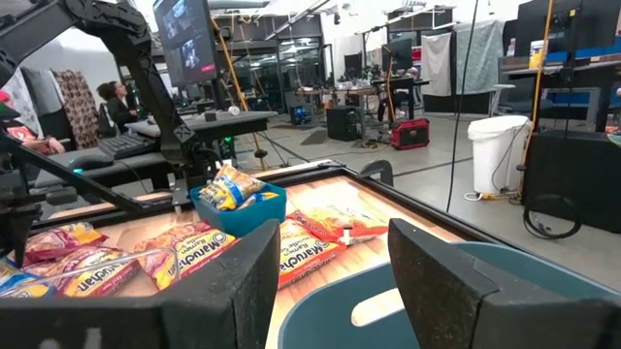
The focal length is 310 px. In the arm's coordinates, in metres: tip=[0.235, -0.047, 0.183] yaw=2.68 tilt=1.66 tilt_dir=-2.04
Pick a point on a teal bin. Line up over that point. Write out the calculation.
Teal bin: pixel (317, 326)
Where the gripper would land: below the picture
Error right in the picture ≈ -0.015 m
Error up in the picture ≈ 0.077 m
Picture right, in the arm's axes = (cos(yaw), sin(yaw)) = (cos(2.68), sin(2.68)) = (-0.895, 0.445)
Picture up, in the arm's axes = (-sin(yaw), cos(yaw)) = (-0.445, -0.895)
Move = error right * picture right + error up * picture up = -0.015 * (-0.895, 0.445) + 0.077 * (-0.445, -0.895) = (-0.021, -0.076) m
Target = tip + move = (0.235, -0.047) + (-0.021, -0.076) = (0.214, -0.123) m
Length of the move = sqrt((-0.021)^2 + (-0.076)^2) = 0.079 m
Lined up before moving (within 0.02 m)? 0.079 >= 0.02, so no
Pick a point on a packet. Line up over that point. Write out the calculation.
Packet: pixel (307, 252)
Where the gripper would land: below the picture
Error right in the picture ≈ -0.030 m
Error up in the picture ≈ 0.282 m
Picture right, in the arm's axes = (cos(yaw), sin(yaw)) = (cos(2.68), sin(2.68)) = (-0.895, 0.445)
Picture up, in the arm's axes = (-sin(yaw), cos(yaw)) = (-0.445, -0.895)
Move = error right * picture right + error up * picture up = -0.030 * (-0.895, 0.445) + 0.282 * (-0.445, -0.895) = (-0.099, -0.266) m
Target = tip + move = (0.235, -0.047) + (-0.099, -0.266) = (0.136, -0.313) m
Length of the move = sqrt((-0.099)^2 + (-0.266)^2) = 0.284 m
Lined up before moving (within 0.02 m)? 0.284 >= 0.02, so no
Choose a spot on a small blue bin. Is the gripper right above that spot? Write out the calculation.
Small blue bin: pixel (236, 222)
Where the gripper would land: below the picture
Error right in the picture ≈ -0.146 m
Error up in the picture ≈ 0.375 m
Picture right, in the arm's axes = (cos(yaw), sin(yaw)) = (cos(2.68), sin(2.68)) = (-0.895, 0.445)
Picture up, in the arm's axes = (-sin(yaw), cos(yaw)) = (-0.445, -0.895)
Move = error right * picture right + error up * picture up = -0.146 * (-0.895, 0.445) + 0.375 * (-0.445, -0.895) = (-0.036, -0.401) m
Target = tip + move = (0.235, -0.047) + (-0.036, -0.401) = (0.199, -0.448) m
Length of the move = sqrt((-0.036)^2 + (-0.401)^2) = 0.403 m
Lined up (within 0.02 m)? 0.403 >= 0.02, so no
